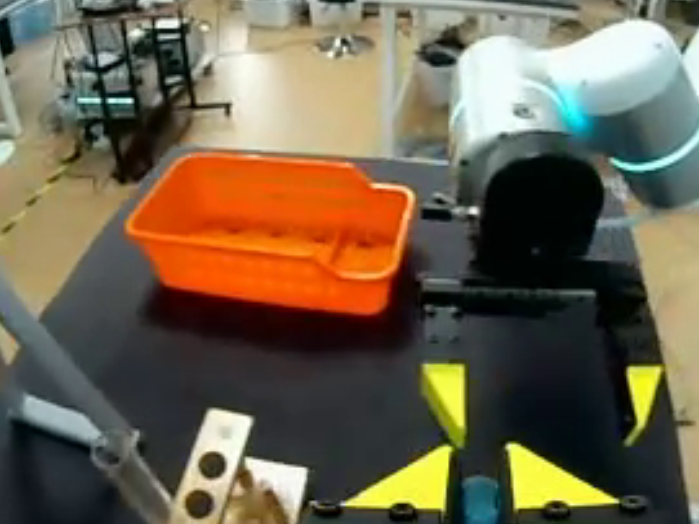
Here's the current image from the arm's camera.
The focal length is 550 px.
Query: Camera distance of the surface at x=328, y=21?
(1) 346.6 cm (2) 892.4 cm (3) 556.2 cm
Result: 1
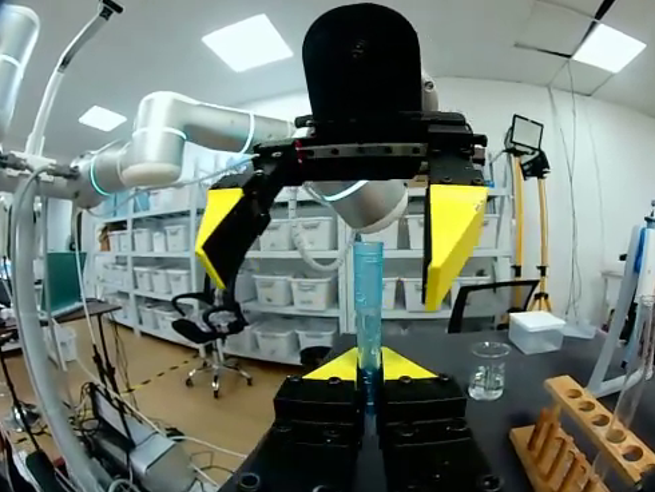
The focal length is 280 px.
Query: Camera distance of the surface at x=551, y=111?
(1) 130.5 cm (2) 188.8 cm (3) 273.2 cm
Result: 2
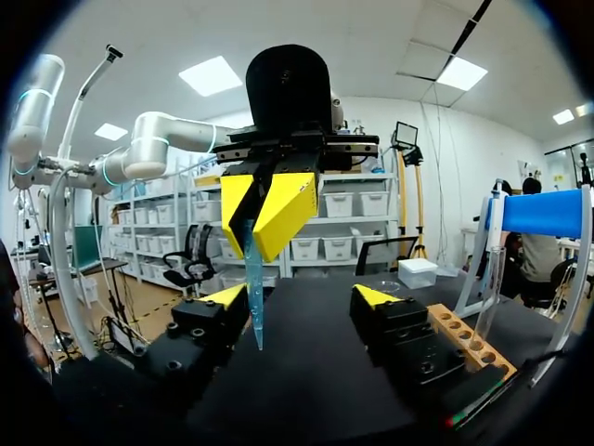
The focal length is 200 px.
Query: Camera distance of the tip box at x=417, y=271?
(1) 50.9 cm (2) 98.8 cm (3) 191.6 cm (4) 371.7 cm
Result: 1
